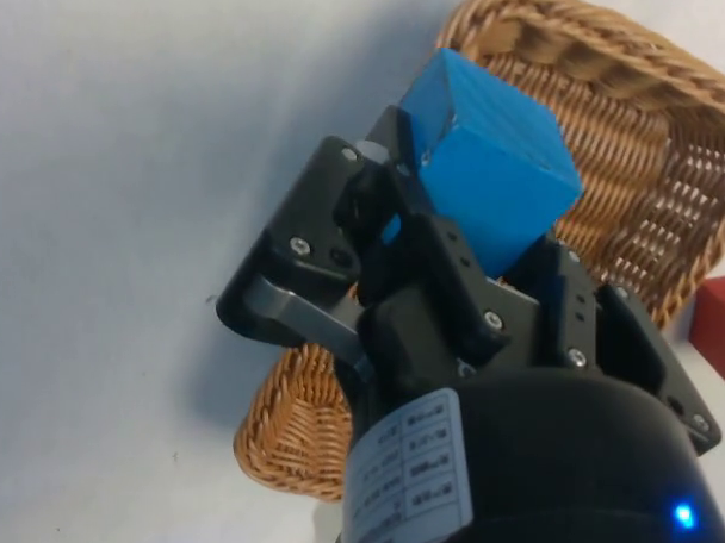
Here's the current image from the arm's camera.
distance from pixel (588, 193) to the basket at pixel (627, 136)	0.036 m.
distance from pixel (199, 175) to pixel (101, 413)	0.170 m.
distance from pixel (284, 444) to pixel (668, 312)	0.225 m.
